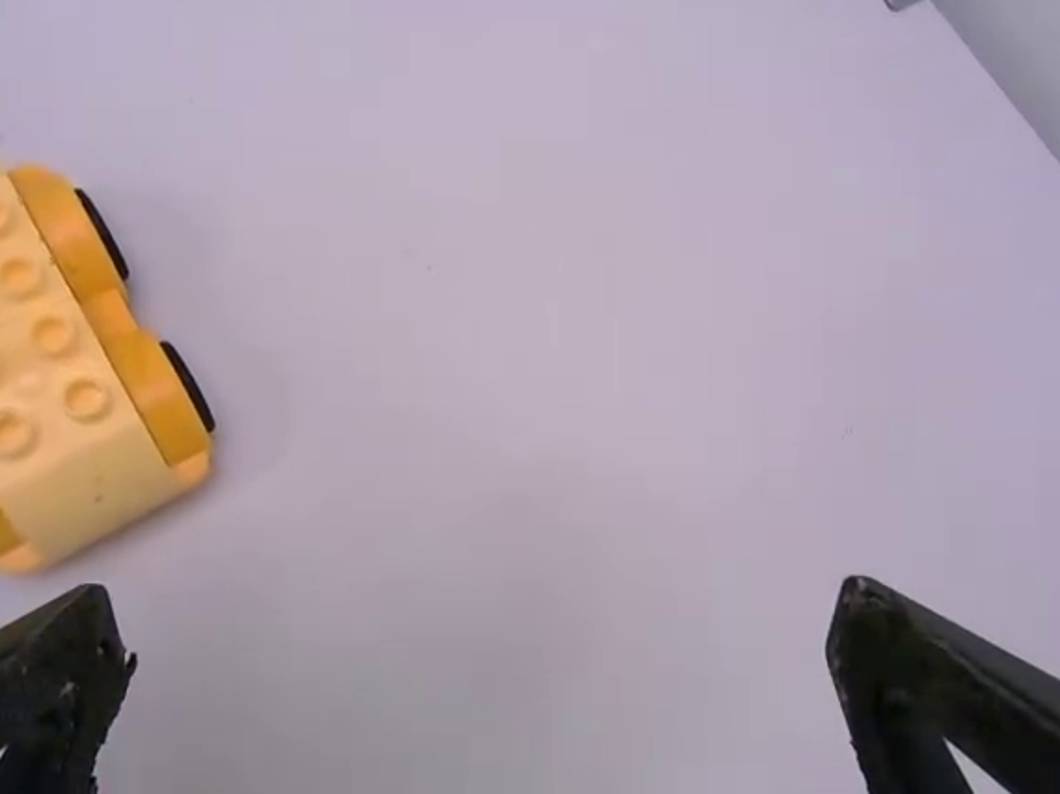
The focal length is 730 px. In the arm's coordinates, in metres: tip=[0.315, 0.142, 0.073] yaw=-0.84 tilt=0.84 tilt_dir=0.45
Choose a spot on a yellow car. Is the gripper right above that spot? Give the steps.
Yellow car: pixel (23, 364)
Where the gripper would land: (356, 622)
Gap right in the image ≈ -0.079 m
Gap up in the image ≈ 0.052 m
Image right, in the arm's axes = (cos(yaw), sin(yaw)) = (cos(-0.84), sin(-0.84)) = (0.667, -0.745)
Image up, in the arm's axes = (-sin(yaw), cos(yaw)) = (0.745, 0.667)
Move = gap right * image right + gap up * image up = -0.079 * (0.667, -0.745) + 0.052 * (0.745, 0.667) = (-0.014, 0.094) m
Target = tip + move = (0.315, 0.142) + (-0.014, 0.094) = (0.301, 0.236) m
Distance to move = sqrt((-0.014)^2 + 0.094^2) = 0.095 m
Lined up (within 0.02 m)? 0.095 >= 0.02, so no
